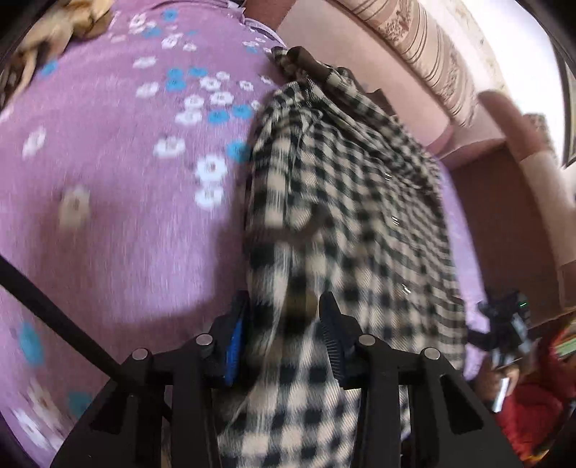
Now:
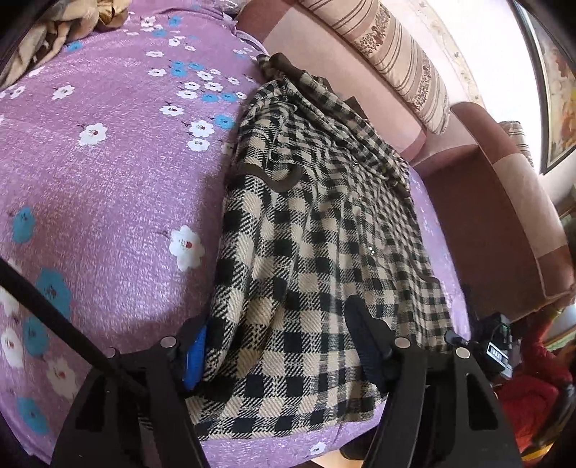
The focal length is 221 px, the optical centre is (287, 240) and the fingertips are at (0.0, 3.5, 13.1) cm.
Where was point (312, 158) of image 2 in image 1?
[339, 190]
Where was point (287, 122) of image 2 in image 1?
[311, 132]
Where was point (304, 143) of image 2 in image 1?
[331, 167]
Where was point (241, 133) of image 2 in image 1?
[254, 162]
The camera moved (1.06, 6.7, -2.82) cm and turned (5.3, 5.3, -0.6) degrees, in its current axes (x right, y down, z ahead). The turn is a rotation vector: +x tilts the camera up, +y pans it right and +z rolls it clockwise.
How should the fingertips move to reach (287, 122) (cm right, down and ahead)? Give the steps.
Match in image 1: (311, 132)
Lens distortion: too large to triangulate
Depth ≈ 26.4 cm
Right of the camera ≈ -0.1 cm
Down from the camera ≈ -15.7 cm
Offset = (right, down, depth) − fingertips = (-0.1, -15.7, 26.4) − (0.0, 3.5, 13.1) = (-0.1, -19.2, 13.3) cm
Between the fingers? no
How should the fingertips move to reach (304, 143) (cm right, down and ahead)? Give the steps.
Match in image 1: (331, 167)
Lens distortion: too large to triangulate
Depth ≈ 25.8 cm
Right of the camera ≈ 2.2 cm
Down from the camera ≈ -12.1 cm
Offset = (right, down, depth) − fingertips = (2.2, -12.1, 25.8) − (0.0, 3.5, 13.1) = (2.2, -15.6, 12.7) cm
Between the fingers? no
